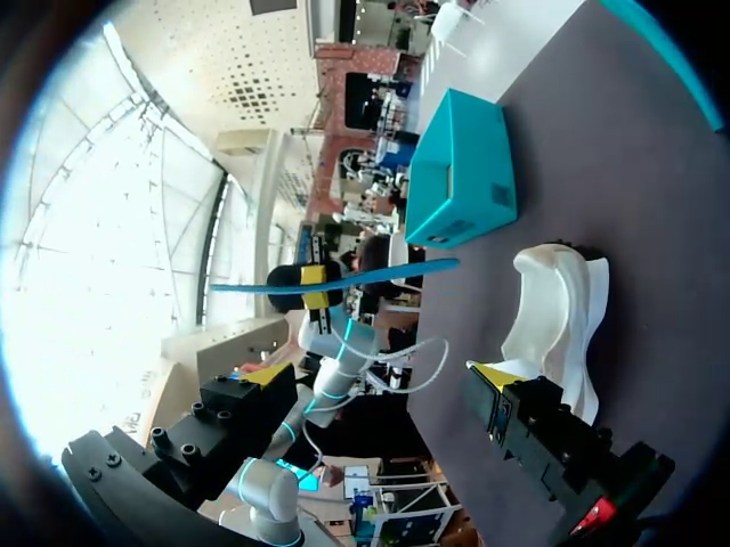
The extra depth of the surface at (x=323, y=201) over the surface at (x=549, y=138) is 6.2 m.
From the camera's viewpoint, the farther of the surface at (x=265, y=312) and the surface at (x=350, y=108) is the surface at (x=265, y=312).
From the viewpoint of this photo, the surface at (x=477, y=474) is 0.3 m away.
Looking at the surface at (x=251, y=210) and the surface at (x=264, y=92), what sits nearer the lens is the surface at (x=264, y=92).
